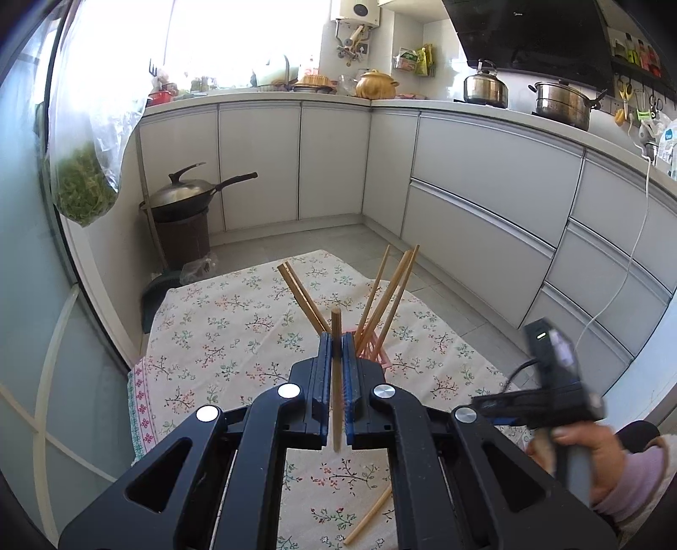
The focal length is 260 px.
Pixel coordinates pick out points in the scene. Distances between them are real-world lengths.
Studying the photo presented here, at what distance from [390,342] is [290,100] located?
1.156 meters

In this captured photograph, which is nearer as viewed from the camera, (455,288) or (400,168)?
(455,288)

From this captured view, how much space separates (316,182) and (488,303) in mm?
1027

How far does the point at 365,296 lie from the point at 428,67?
5.510ft

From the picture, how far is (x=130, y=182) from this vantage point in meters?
0.763

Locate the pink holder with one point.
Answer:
[372,353]

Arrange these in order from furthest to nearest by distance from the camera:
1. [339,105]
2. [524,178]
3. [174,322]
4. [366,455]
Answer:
[339,105] > [524,178] > [174,322] > [366,455]

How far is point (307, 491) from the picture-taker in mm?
241

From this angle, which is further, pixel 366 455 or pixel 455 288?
pixel 455 288

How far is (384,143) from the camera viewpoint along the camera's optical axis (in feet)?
3.950

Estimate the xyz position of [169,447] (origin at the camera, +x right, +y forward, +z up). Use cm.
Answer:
(-4.5, 4.7, -4.5)

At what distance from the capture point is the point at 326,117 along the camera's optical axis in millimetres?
1148

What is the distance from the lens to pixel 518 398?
166 millimetres

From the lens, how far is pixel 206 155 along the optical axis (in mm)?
991

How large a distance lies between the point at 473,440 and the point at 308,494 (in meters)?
0.301

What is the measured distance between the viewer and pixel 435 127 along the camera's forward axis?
0.889m

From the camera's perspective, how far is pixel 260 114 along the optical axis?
1.002 m

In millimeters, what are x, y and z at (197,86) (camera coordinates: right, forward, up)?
(-901, 1152, 1216)
